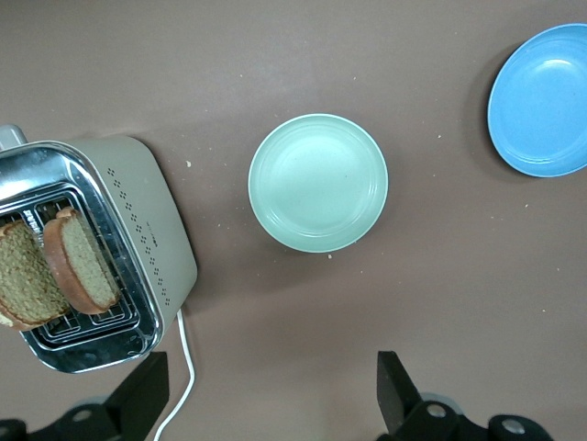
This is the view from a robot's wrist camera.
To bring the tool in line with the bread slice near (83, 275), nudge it left.
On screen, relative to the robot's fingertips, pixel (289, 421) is lower.
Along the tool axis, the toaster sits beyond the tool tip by 8in.
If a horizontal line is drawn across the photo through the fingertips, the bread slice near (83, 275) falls above it.
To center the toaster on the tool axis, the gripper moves 7in to the left and 4in up.
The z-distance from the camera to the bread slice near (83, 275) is 13in.
